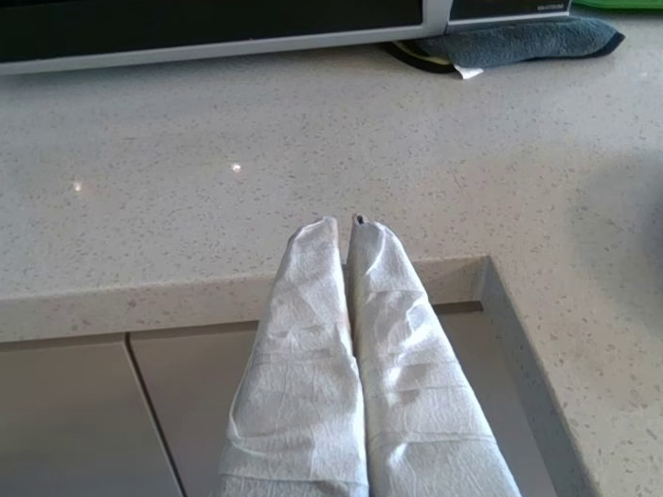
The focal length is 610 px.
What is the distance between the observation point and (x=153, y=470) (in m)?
0.498

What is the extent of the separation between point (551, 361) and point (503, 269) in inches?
2.50

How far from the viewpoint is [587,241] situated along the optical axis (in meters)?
0.365

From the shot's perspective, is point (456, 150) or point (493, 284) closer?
point (493, 284)

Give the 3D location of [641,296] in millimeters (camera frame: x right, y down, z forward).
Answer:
(163, 26, 334)

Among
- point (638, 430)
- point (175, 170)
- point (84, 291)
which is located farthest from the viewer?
point (175, 170)

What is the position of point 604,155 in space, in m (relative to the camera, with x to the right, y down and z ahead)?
(0.183, -0.062, 0.428)

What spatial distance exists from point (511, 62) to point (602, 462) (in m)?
0.354

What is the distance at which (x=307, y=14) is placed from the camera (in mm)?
474

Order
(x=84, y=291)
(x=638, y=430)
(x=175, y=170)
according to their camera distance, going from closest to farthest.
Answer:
1. (x=638, y=430)
2. (x=84, y=291)
3. (x=175, y=170)

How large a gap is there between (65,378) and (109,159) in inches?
6.15

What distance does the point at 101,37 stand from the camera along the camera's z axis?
0.457 metres

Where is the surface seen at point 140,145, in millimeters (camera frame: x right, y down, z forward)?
(-140, -76, 438)

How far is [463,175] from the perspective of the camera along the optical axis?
1.348ft

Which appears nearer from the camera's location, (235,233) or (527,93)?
(235,233)

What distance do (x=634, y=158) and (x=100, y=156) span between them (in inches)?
14.46

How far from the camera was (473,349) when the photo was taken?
1.232 ft

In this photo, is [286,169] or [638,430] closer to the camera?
[638,430]

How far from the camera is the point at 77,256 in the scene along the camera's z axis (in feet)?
1.165

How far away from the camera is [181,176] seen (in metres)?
0.411

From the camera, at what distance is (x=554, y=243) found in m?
0.363

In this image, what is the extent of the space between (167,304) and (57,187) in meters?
0.131

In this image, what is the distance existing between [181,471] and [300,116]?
31.2 cm
